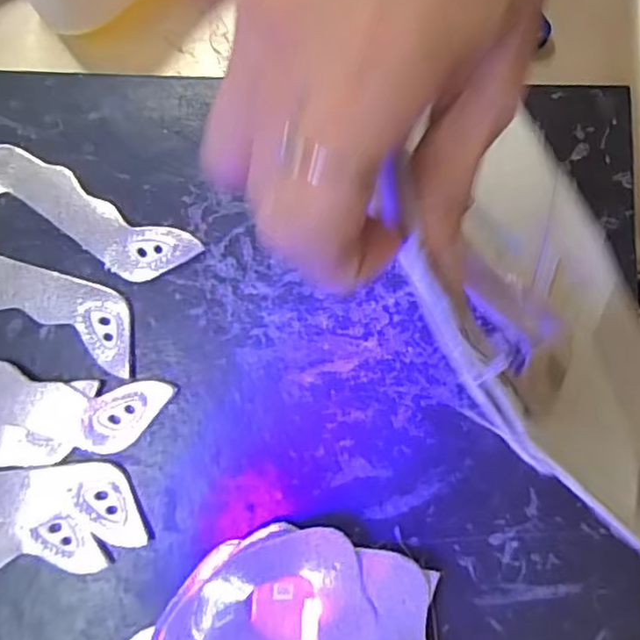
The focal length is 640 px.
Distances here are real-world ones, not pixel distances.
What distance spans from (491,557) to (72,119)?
26.5 cm

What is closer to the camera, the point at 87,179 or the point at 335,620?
the point at 335,620

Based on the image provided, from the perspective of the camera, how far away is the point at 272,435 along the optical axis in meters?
0.285

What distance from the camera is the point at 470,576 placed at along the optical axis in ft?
0.896

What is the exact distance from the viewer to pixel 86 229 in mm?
294

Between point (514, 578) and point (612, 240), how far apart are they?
0.478ft

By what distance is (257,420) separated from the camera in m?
0.286

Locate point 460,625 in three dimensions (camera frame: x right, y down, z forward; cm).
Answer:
(5.8, 11.8, 27.2)

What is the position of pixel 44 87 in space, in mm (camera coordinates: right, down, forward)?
(-129, -112, 303)

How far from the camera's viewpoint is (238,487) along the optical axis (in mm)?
284

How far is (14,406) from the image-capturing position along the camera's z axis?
291 millimetres

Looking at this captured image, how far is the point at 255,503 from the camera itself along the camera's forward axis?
282 millimetres

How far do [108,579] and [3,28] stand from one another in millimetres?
269

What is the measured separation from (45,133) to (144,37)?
0.071 m

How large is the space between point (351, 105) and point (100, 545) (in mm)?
230

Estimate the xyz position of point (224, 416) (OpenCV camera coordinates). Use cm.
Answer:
(-3.9, 3.8, 28.8)

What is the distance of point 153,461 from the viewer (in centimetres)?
28.8

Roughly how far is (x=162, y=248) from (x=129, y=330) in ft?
0.124

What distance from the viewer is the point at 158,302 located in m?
0.290
